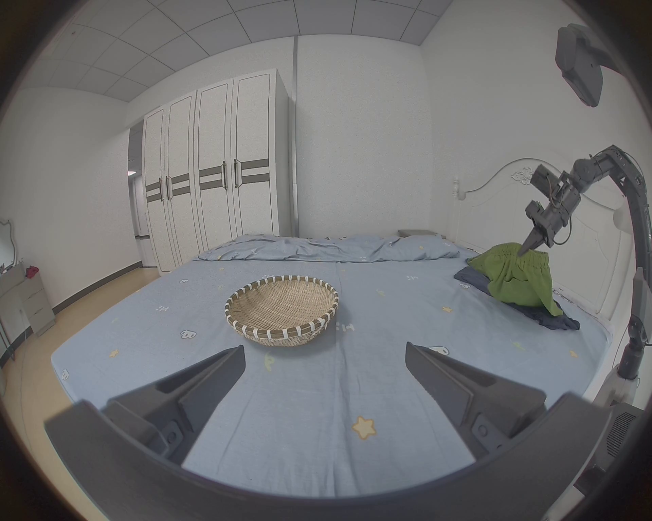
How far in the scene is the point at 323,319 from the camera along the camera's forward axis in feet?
1.130

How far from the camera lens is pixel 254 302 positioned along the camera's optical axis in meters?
0.491

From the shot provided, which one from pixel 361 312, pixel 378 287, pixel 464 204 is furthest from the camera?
pixel 464 204

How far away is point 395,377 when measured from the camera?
0.281 m

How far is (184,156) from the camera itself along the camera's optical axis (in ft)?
3.928

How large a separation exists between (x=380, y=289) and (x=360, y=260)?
30.3 cm

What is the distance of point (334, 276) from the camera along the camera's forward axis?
726 millimetres

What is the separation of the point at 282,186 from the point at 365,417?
64.61 inches

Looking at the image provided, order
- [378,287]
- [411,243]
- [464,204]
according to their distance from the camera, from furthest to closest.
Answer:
[464,204], [411,243], [378,287]

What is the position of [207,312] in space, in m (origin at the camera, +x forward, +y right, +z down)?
(0.472, -0.366, 0.161)

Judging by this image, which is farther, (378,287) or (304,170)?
(304,170)

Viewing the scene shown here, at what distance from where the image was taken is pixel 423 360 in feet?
0.241

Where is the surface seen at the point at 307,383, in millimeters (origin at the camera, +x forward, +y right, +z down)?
(275, -32, 221)

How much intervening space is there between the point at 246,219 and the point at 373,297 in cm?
127.6

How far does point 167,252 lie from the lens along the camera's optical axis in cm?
150.2

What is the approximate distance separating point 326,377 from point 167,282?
0.839m

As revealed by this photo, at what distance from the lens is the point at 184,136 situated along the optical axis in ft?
3.712

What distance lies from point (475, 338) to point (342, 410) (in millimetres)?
372

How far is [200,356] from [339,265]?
2.237 feet

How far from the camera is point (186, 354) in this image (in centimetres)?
30.5

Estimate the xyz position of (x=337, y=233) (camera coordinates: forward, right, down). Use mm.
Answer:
(1950, 127, -308)

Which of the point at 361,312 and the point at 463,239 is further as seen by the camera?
the point at 463,239

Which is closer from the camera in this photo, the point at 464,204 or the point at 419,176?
the point at 464,204
